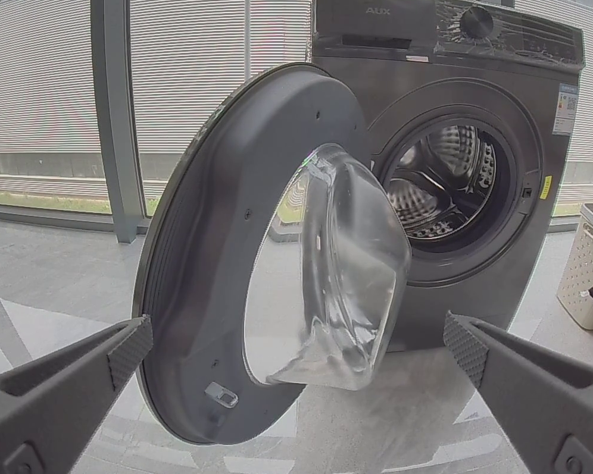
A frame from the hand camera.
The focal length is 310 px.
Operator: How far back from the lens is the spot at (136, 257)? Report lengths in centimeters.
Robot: 118.2 cm.
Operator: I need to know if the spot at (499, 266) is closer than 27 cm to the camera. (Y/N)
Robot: N.
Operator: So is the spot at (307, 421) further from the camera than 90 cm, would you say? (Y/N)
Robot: N.
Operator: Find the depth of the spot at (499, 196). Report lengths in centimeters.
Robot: 62.0 cm.
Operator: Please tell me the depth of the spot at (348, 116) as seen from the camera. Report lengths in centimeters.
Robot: 35.4 cm.
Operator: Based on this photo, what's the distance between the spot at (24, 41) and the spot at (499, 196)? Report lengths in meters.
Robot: 1.913 m.
